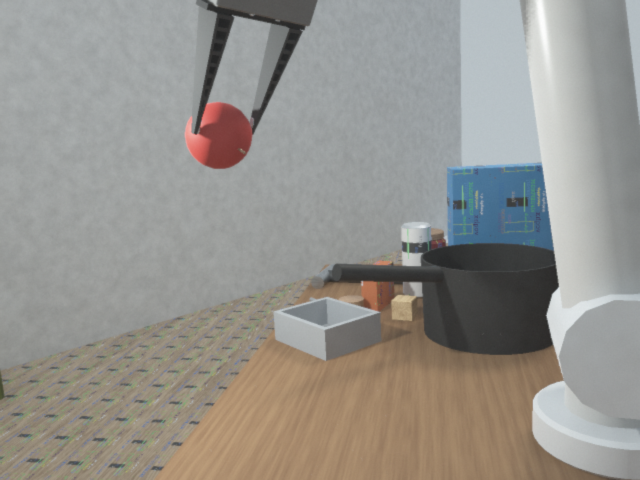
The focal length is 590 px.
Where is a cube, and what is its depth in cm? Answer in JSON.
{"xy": [404, 308], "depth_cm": 94.5}
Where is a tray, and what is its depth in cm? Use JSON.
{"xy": [329, 337], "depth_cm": 79.9}
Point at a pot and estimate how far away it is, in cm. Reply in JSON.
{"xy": [477, 296], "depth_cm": 78.1}
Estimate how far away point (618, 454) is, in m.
0.50
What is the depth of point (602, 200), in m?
0.49
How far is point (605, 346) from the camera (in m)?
0.49
